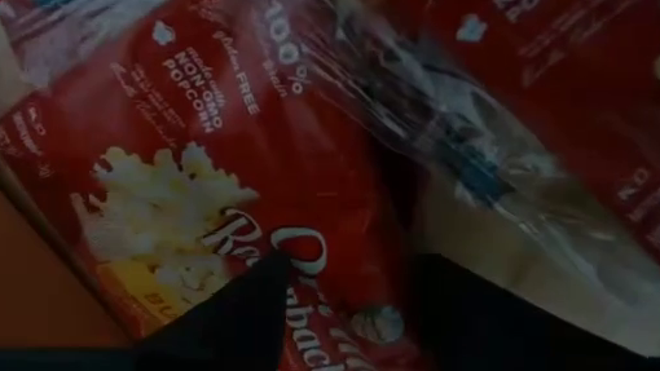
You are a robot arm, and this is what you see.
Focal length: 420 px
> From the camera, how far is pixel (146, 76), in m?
0.096 meters from the camera.
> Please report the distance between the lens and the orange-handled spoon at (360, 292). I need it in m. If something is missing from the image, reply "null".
null
